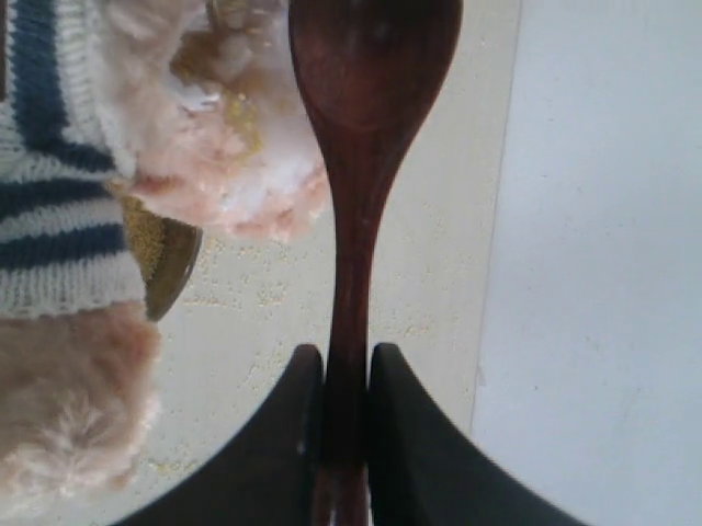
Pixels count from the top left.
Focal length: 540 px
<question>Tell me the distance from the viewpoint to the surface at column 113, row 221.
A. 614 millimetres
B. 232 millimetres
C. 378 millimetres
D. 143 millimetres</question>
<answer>D</answer>
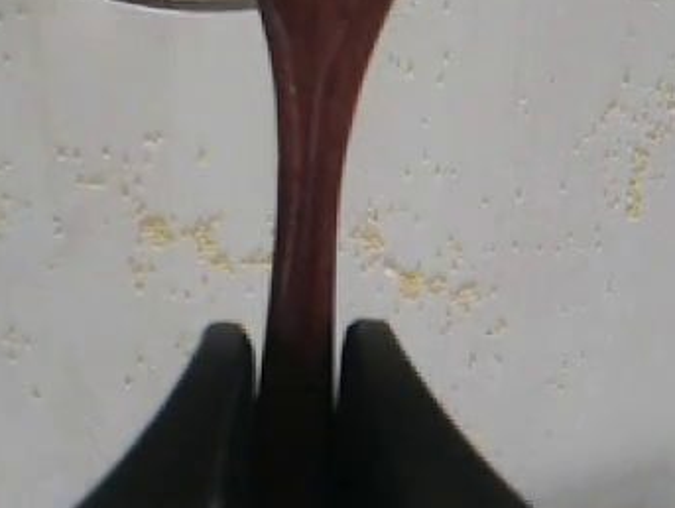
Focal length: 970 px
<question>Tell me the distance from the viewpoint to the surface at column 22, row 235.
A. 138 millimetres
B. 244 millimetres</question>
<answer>B</answer>
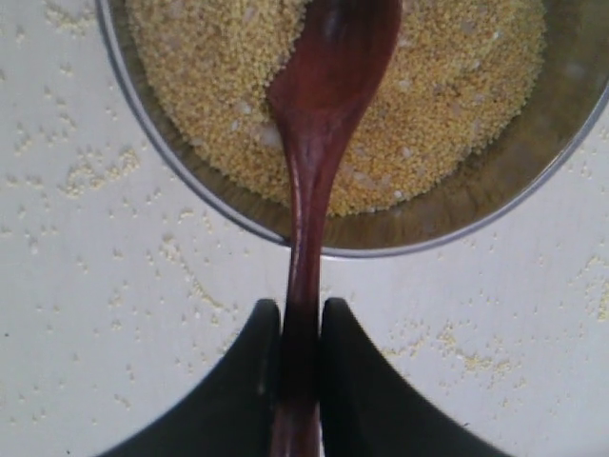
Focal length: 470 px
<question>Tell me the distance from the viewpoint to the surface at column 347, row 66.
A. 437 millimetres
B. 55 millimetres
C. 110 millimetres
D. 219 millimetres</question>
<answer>C</answer>
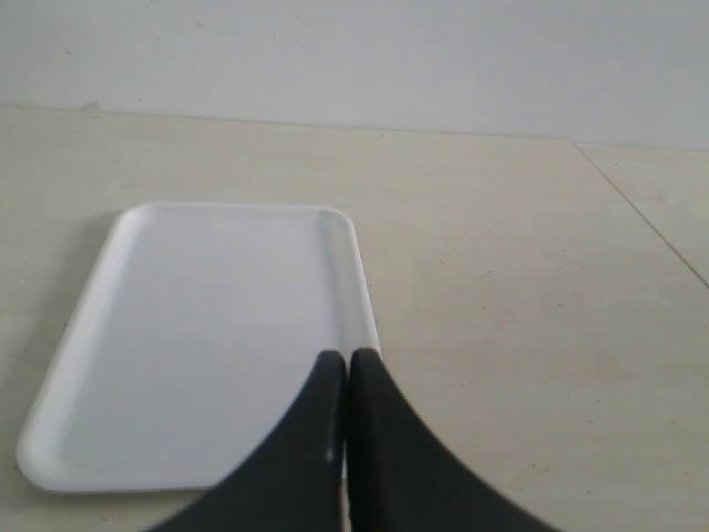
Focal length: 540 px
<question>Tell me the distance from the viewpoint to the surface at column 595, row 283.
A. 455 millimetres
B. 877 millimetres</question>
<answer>A</answer>
